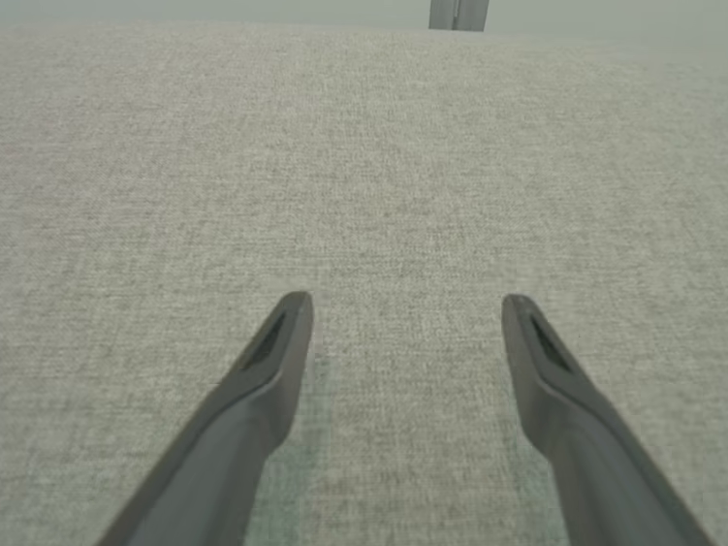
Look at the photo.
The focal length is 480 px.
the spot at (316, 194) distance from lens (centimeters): 16
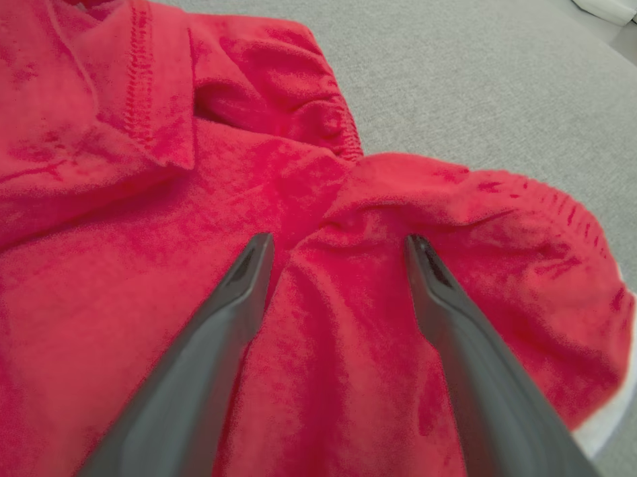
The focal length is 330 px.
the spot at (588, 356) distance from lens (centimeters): 9
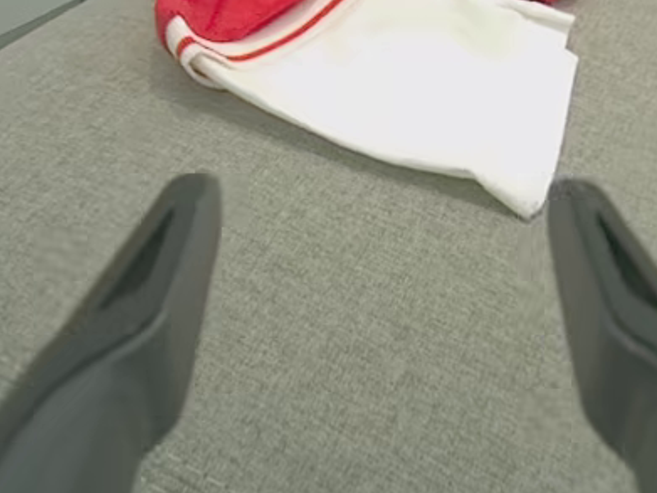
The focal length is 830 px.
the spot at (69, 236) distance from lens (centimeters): 25
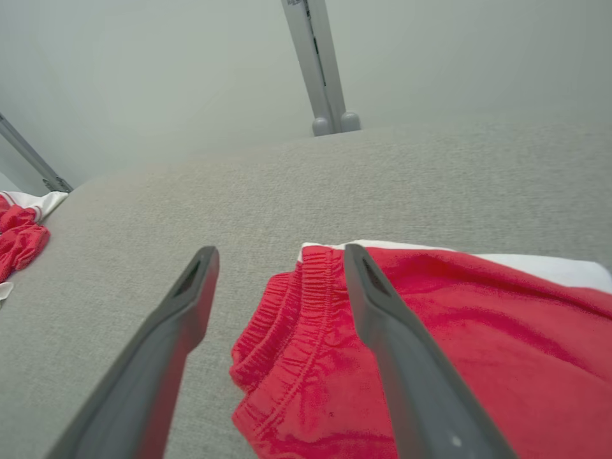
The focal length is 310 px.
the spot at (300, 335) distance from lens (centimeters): 18
